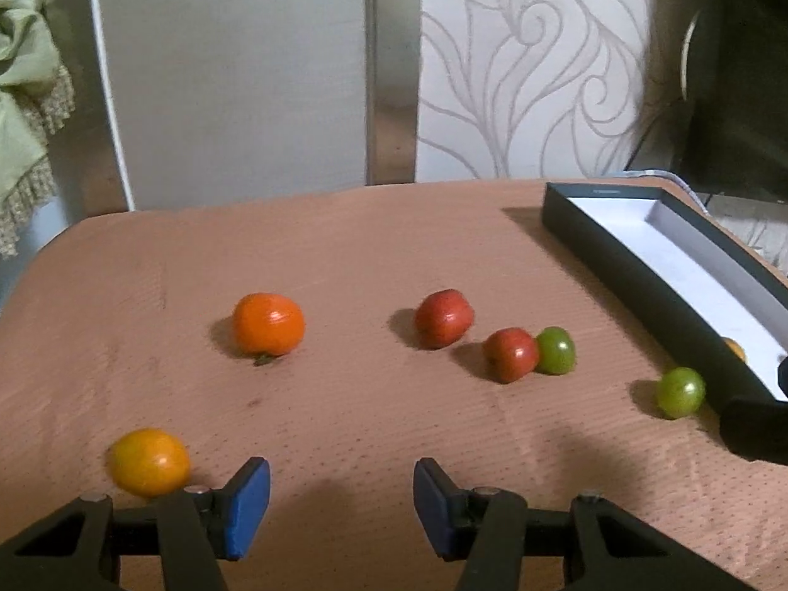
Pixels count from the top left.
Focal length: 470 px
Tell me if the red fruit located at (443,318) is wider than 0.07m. no
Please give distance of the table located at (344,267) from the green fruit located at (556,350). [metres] 0.171m
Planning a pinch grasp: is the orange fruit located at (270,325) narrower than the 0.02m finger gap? no
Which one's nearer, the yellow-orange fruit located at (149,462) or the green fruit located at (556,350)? the yellow-orange fruit
